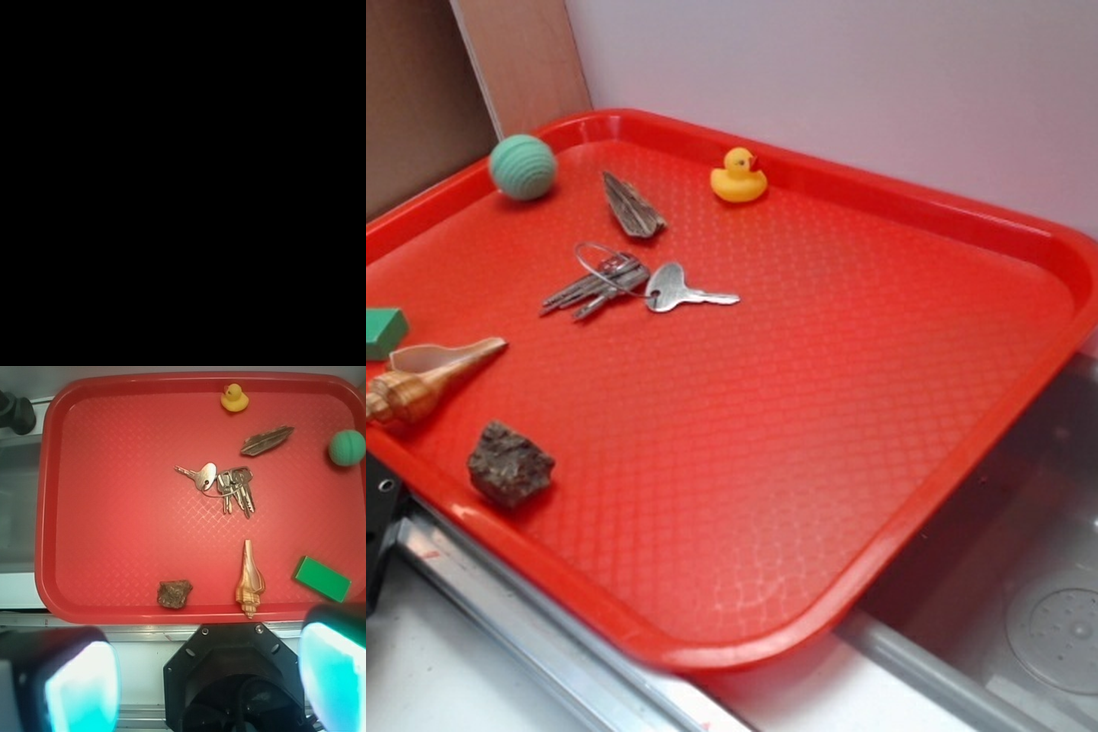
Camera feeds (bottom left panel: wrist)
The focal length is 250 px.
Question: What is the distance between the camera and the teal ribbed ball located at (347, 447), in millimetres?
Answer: The teal ribbed ball located at (347, 447) sits about 285 millimetres away.

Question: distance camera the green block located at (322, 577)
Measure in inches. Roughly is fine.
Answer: That's 11 inches.

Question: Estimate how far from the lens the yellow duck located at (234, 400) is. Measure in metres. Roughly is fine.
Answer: The yellow duck located at (234, 400) sits about 0.30 metres away.

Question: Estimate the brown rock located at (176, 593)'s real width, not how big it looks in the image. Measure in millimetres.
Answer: I'd put it at 33 millimetres.

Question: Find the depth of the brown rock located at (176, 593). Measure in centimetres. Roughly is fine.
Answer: 26 centimetres, roughly.

